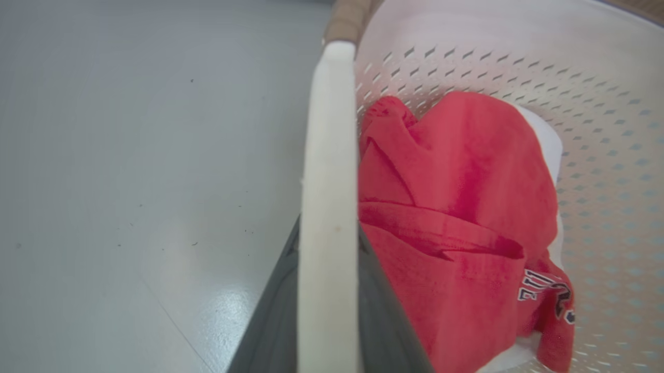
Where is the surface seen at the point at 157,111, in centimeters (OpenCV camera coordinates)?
(-15.5, -6.1, 22.3)

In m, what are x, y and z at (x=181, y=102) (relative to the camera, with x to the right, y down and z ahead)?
(-0.136, -0.071, 0.228)

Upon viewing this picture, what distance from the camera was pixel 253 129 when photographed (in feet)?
0.766

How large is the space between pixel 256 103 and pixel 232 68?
0.126 ft

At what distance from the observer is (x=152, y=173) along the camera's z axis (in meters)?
0.219

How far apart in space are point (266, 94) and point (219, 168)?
0.081m

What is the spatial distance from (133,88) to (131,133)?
40mm

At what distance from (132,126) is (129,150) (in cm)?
2.2

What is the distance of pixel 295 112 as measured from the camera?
0.233m

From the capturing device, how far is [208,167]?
0.748 ft

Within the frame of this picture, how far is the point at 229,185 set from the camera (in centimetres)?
22.7

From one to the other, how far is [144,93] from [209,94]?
0.056 meters

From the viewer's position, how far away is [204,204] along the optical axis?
22.3 centimetres

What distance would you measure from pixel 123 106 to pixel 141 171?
6.0cm

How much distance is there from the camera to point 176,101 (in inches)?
8.93

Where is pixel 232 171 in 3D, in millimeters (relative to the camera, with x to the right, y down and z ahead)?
(-88, -7, 229)

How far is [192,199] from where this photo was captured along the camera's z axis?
223 mm

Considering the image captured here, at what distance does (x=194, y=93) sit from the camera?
230mm
